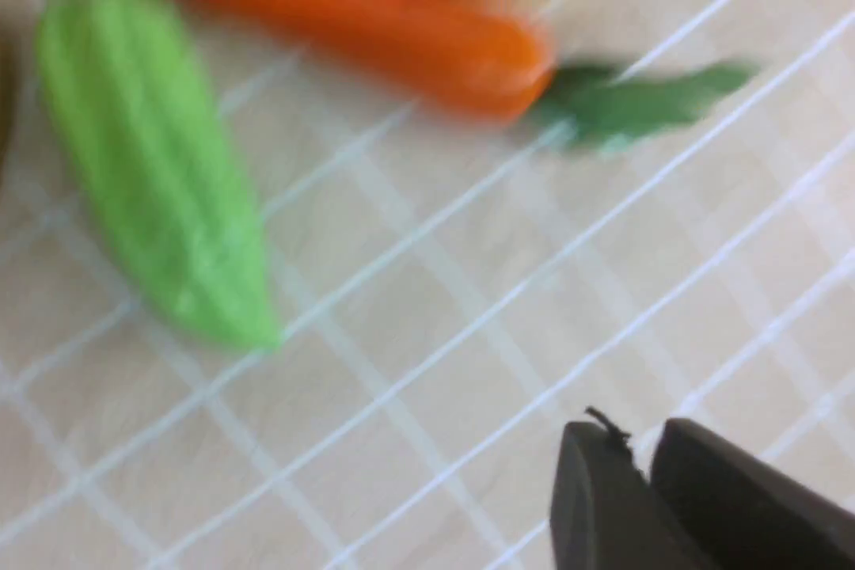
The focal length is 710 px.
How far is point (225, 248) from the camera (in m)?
0.215
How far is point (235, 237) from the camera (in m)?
0.218
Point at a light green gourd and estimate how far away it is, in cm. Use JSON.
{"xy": [138, 125], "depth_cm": 20.7}
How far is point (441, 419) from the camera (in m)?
0.258
